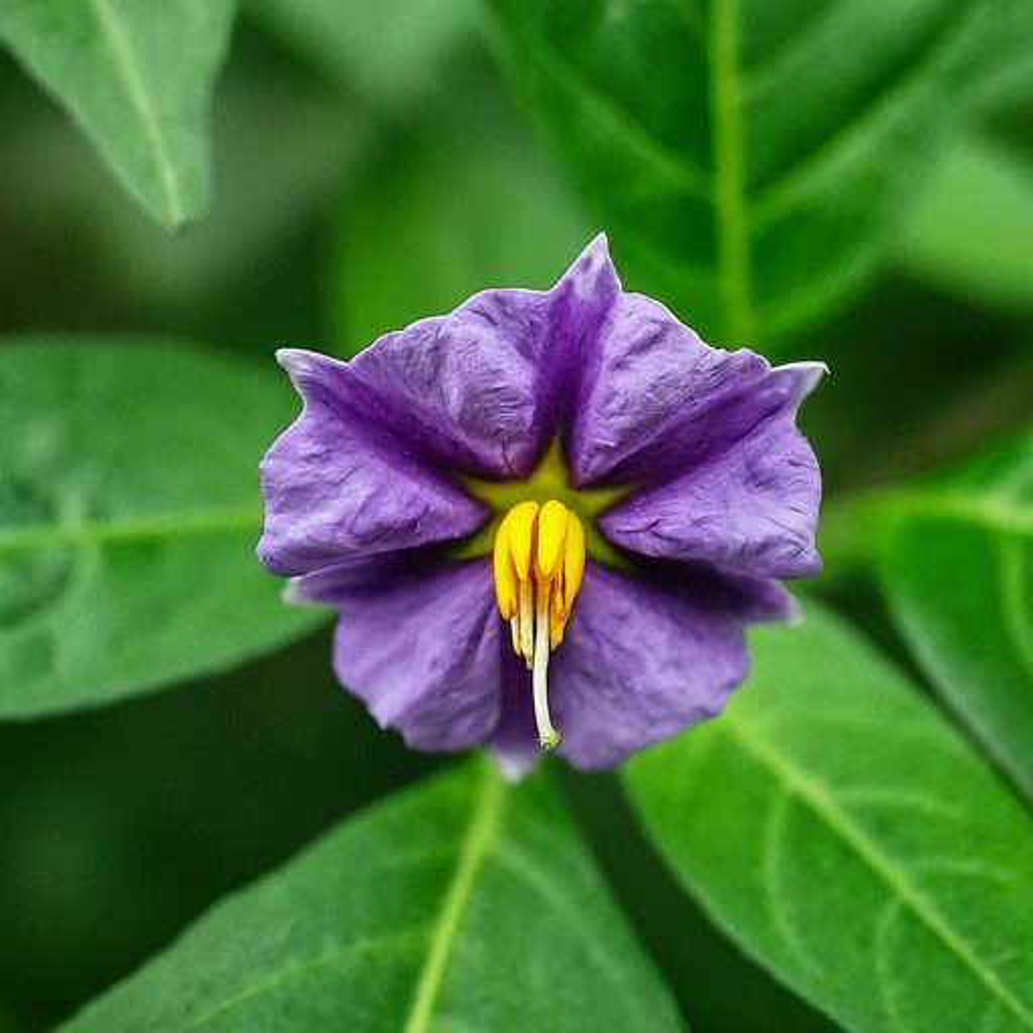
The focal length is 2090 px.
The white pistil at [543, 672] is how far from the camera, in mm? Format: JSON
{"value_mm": 97}
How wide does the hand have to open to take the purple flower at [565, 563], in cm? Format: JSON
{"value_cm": 2.7}
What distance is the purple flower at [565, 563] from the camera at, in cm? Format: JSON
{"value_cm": 10.1}
